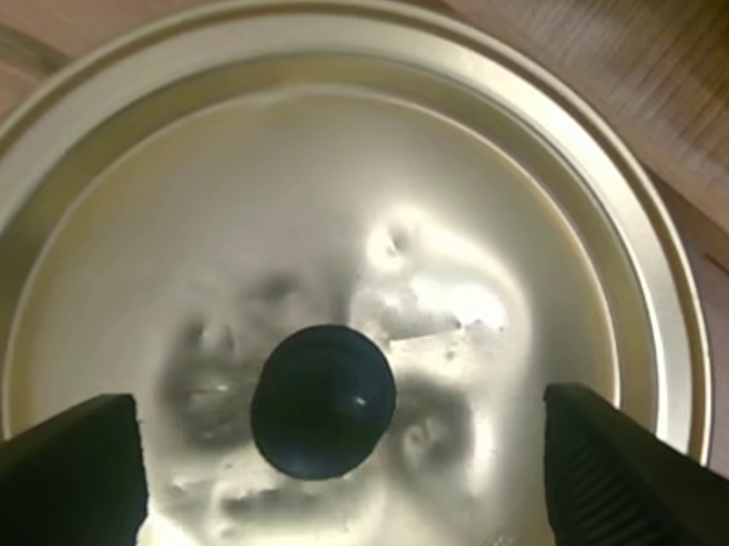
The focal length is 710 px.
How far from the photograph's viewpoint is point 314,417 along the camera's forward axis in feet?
0.401

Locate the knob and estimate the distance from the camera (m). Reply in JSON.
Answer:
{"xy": [323, 401], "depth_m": 0.122}

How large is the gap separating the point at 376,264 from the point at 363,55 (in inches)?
1.76

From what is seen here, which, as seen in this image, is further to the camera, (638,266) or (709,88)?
(709,88)

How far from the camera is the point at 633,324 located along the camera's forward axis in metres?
0.156

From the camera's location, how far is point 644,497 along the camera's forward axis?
0.076m

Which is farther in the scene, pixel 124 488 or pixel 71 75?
pixel 71 75

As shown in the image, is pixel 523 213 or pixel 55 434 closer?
pixel 55 434

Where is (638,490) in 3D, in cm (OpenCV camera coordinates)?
(3.1, 2.4, 7.7)

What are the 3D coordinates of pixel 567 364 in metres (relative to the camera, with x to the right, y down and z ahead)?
(0.045, 0.020, 0.154)

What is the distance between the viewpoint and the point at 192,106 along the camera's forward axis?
5.96 inches

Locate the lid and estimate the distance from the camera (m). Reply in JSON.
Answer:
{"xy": [379, 173], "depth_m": 0.153}

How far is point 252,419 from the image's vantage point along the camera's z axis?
12.6 centimetres

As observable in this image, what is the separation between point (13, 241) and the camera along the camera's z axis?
0.146 metres

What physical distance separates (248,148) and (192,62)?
0.067 feet

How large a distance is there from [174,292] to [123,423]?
37mm

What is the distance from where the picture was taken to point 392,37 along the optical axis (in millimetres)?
150

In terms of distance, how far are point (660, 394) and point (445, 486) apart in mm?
53

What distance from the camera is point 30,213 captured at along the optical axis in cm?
14.5
